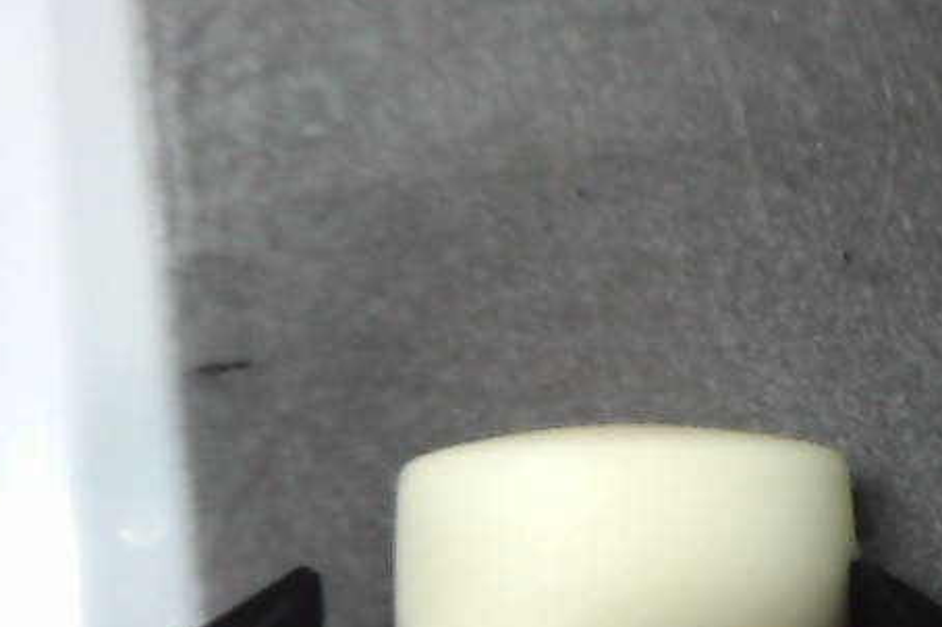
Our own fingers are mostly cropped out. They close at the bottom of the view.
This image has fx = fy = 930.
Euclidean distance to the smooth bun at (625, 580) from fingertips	21 millimeters
